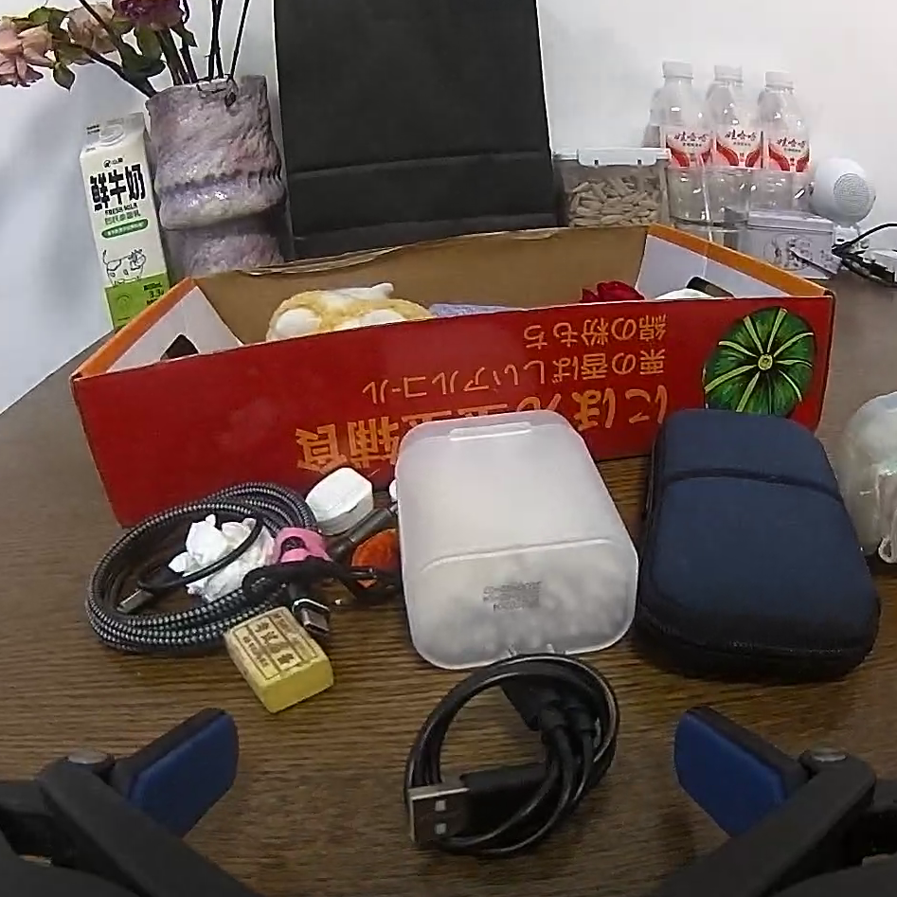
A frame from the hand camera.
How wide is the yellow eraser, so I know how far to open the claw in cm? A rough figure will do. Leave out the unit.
2
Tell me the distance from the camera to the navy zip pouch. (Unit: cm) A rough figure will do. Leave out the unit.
20
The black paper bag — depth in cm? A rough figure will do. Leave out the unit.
57
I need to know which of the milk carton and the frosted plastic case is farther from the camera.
milk carton
